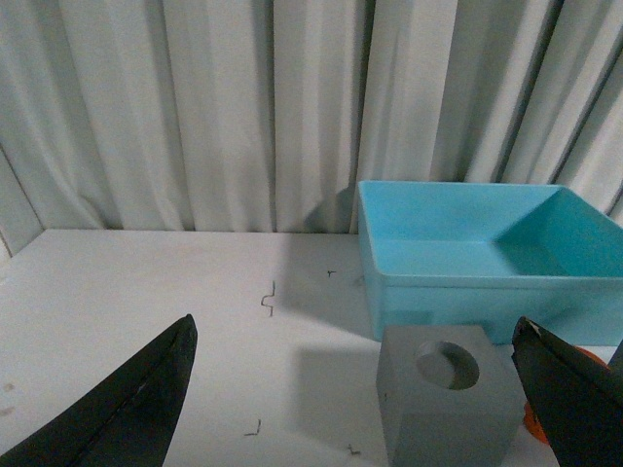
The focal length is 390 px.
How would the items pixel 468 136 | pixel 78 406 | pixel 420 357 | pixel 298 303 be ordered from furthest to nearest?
pixel 468 136 → pixel 298 303 → pixel 420 357 → pixel 78 406

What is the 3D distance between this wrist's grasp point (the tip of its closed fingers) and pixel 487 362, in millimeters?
268

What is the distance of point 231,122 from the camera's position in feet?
1.77

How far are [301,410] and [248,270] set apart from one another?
0.777 feet

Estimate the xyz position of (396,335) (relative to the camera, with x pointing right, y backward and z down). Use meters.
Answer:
(0.076, -0.345, 0.085)

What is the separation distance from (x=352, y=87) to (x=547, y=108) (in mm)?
271

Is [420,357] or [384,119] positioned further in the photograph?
[384,119]

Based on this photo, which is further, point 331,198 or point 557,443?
point 331,198

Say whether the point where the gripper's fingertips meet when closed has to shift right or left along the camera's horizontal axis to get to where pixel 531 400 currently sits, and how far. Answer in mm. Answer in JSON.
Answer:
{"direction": "right", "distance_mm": 44}

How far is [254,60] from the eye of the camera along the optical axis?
497 mm

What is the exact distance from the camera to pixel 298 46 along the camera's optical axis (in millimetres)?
474

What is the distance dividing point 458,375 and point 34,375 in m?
0.42

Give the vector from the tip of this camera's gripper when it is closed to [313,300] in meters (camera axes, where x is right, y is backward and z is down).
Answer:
(-0.005, -0.408, 0.058)

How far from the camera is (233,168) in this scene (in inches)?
22.97

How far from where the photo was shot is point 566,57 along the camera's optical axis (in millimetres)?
494

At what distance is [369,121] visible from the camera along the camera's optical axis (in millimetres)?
528

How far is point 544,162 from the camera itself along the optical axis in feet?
1.88

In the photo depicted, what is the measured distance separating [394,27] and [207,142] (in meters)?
0.29

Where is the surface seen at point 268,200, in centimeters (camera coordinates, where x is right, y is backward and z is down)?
(-6.9, -62.0, -6.1)

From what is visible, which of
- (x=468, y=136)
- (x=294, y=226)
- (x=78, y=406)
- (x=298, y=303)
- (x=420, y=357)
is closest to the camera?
(x=78, y=406)

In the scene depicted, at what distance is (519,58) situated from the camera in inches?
19.64

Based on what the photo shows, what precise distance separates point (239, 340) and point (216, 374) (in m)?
0.05

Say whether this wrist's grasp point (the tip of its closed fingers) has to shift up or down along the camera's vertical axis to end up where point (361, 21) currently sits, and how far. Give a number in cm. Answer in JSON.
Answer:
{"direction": "up", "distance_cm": 28.9}

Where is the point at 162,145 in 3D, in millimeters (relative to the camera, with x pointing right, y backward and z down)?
(-216, -561, -136)

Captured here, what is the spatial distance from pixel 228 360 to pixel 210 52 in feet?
1.22

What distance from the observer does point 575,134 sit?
0.57 metres
